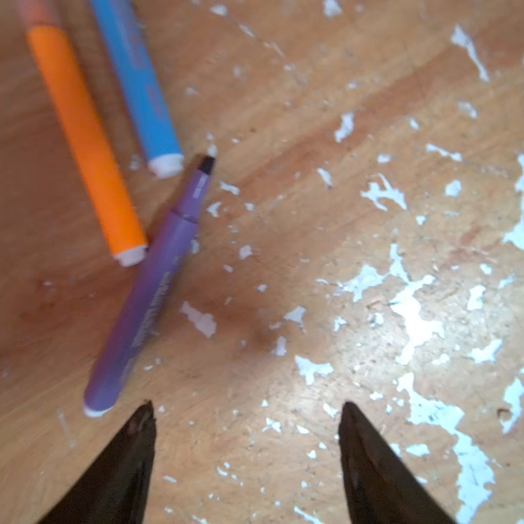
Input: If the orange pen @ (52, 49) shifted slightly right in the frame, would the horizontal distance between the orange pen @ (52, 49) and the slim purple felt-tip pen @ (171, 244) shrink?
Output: yes
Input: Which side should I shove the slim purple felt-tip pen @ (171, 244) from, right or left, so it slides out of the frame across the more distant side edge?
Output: left
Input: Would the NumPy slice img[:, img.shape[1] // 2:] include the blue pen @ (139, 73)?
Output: no
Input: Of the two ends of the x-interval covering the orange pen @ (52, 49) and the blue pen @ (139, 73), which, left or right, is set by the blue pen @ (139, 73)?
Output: right
